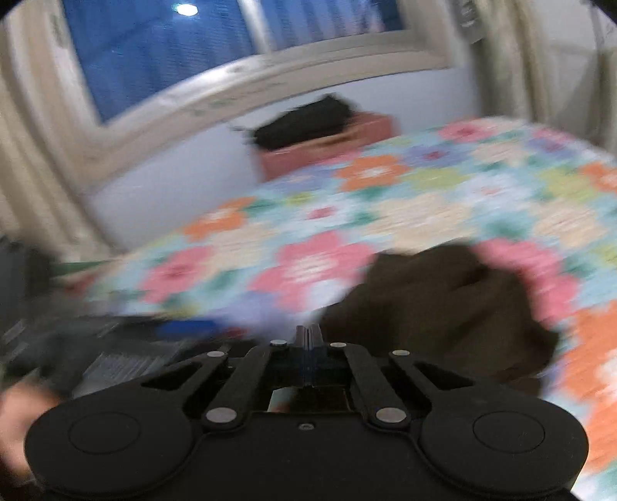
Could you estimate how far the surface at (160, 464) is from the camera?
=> The surface at (160, 464) sits about 4.1 cm away.
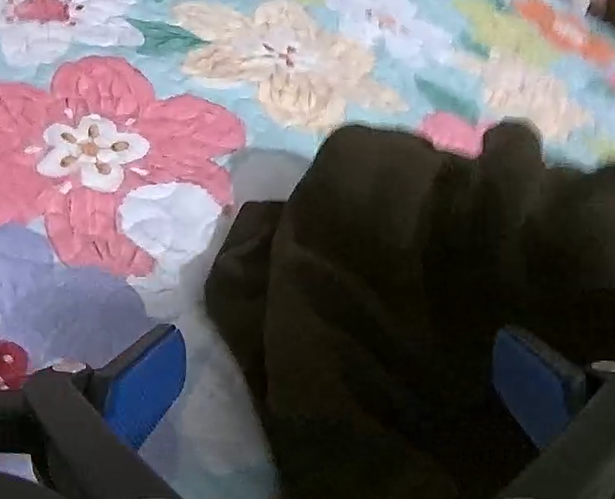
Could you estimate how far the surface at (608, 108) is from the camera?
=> The surface at (608, 108) sits about 60.7 cm away.
